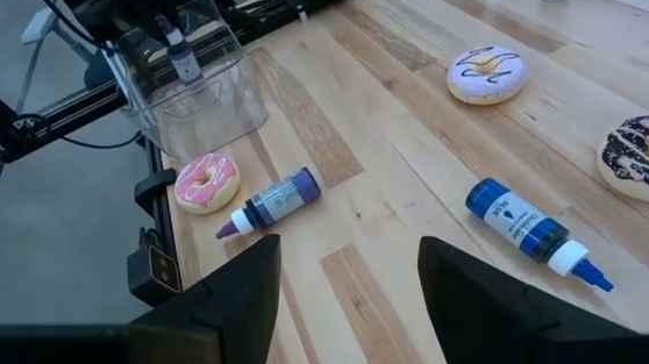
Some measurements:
> State the distance between the gripper fingertips and the donut at (642,161).
12.8 in from the fingertips.
> From the tips of the fingers, how far is it to the bottle at (536,233)?
Close to 9.6 in.
